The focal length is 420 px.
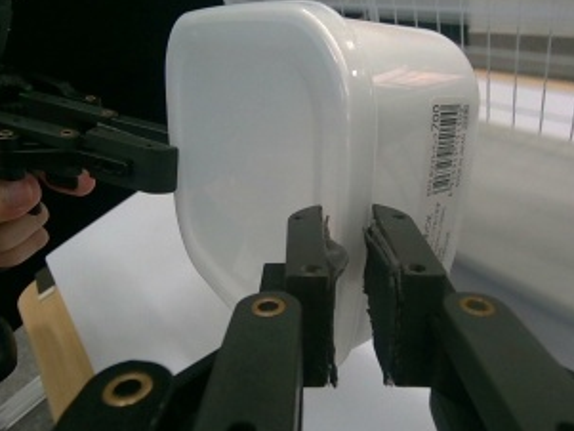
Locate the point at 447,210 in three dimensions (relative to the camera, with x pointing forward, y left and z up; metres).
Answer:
(0.164, -0.065, 0.002)

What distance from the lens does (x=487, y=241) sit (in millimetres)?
297

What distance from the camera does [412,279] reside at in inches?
2.98

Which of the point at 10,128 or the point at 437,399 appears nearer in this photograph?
the point at 437,399

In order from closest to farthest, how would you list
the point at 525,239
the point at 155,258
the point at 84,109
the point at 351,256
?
the point at 351,256
the point at 84,109
the point at 525,239
the point at 155,258

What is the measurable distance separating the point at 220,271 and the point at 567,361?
210 mm

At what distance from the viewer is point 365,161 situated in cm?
11.0

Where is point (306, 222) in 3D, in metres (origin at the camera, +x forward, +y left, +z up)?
(0.103, -0.005, -0.002)

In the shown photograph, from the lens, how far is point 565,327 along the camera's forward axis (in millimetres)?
249

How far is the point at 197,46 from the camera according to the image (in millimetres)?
184

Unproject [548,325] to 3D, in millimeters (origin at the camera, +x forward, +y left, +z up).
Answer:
(253, -167, -70)

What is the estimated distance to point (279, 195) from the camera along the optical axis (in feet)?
0.522

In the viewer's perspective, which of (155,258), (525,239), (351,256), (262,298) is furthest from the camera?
(155,258)

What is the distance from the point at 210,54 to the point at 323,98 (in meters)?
0.084

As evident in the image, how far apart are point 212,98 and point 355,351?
197 millimetres

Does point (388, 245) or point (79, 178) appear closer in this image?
point (388, 245)

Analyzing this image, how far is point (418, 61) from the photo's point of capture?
13.1 centimetres

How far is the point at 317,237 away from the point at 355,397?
21.1 cm

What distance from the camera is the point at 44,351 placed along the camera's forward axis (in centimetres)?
41.3

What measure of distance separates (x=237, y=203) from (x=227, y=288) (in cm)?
4.7

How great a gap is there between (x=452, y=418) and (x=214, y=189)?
0.147 metres

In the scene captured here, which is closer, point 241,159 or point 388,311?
point 388,311

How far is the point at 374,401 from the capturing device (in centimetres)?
26.0
